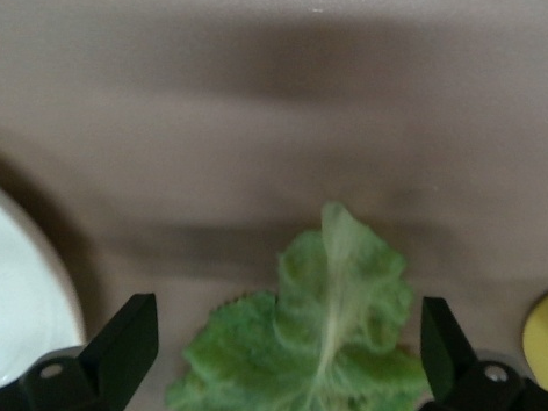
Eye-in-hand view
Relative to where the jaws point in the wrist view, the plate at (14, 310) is 1 inch down.
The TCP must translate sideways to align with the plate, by 5 inches left.
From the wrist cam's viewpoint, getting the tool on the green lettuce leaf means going down.
